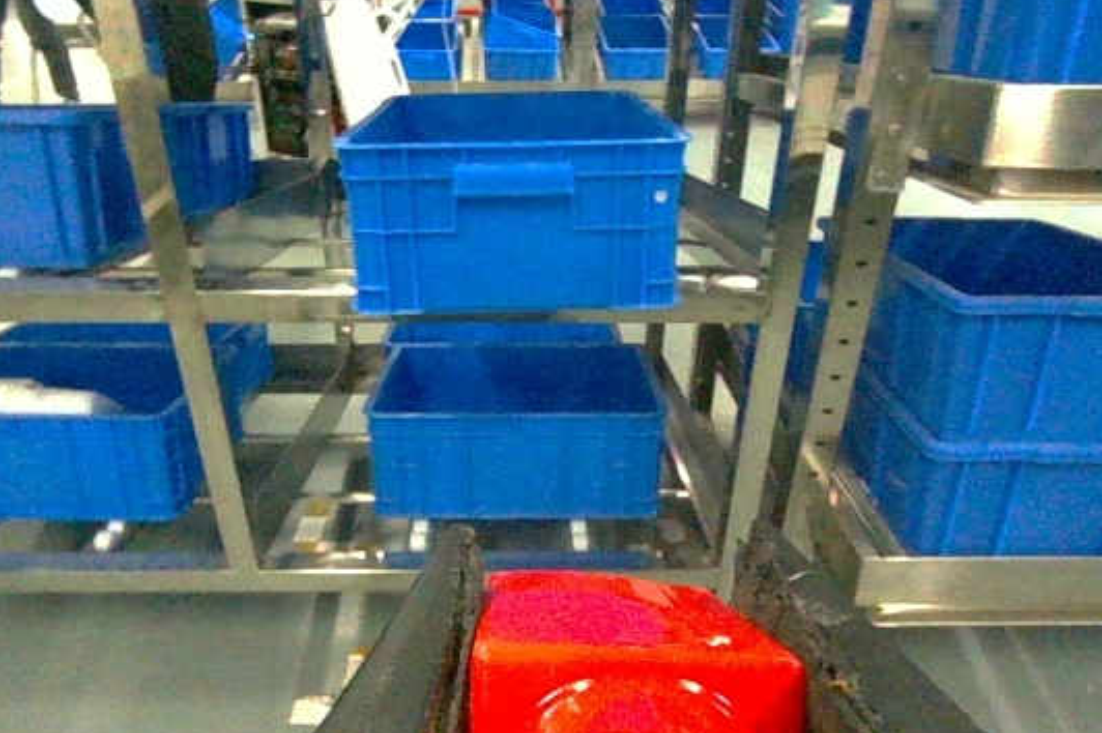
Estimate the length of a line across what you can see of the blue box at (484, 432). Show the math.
Physical size ≈ 39.9 cm
Endpoints: (371, 432), (661, 432)
Size in pixels = 661 − 371 = 290 px
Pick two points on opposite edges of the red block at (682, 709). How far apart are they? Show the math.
Physical size ≈ 2.8 cm
Endpoints: (471, 709), (804, 709)
Size in pixels = 804 − 471 = 333 px
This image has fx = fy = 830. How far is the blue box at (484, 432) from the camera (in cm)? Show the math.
Distance from the camera = focal length × physical size / size in pixels = 830 × 39.9 / 290 = 114.2 cm
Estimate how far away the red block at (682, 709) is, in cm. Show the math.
Distance from the camera = focal length × physical size / size in pixels = 830 × 2.8 / 333 = 7.0 cm
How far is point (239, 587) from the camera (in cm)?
111.0
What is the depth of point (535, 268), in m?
0.782
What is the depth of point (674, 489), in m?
1.347
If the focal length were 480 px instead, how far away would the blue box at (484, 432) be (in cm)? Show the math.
Distance from the camera = focal length × physical size / size in pixels = 480 × 39.9 / 290 = 66.0 cm
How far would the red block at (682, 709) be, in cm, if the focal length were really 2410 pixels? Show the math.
Distance from the camera = focal length × physical size / size in pixels = 2410 × 2.8 / 333 = 20.3 cm
